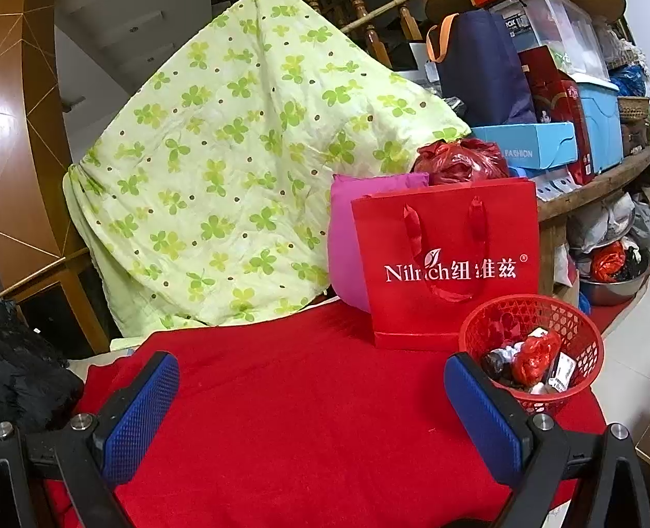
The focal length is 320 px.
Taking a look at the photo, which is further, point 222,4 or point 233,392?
point 222,4

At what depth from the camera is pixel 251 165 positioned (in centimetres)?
117.1

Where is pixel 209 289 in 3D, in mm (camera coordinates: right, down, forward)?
(-415, 94, 1083)

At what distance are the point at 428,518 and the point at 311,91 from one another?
1.123m

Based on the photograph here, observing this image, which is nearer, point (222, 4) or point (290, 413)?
point (290, 413)

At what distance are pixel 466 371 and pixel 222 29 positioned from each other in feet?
4.907

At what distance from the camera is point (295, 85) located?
966mm

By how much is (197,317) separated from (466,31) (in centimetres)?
124.4

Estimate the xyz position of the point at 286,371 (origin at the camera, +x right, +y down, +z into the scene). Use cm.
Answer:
(-8.8, 25.2, 71.0)

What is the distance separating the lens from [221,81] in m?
1.084

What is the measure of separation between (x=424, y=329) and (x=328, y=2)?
10.584 feet

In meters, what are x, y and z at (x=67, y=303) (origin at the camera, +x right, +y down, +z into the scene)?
(-0.955, 0.149, 0.884)

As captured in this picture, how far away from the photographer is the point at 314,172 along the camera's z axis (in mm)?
1009

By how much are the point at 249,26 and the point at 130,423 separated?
1.482 m

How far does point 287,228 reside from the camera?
1.218 metres

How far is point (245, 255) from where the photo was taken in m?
1.182

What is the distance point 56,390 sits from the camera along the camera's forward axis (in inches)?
21.65

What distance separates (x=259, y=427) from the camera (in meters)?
0.548

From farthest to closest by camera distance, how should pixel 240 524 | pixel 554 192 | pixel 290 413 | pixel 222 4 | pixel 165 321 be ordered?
pixel 222 4
pixel 165 321
pixel 554 192
pixel 290 413
pixel 240 524

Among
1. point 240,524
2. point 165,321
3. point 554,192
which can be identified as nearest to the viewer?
point 240,524

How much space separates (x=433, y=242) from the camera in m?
0.559

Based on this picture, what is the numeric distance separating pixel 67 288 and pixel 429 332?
118.6cm

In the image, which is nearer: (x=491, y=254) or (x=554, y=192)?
(x=491, y=254)
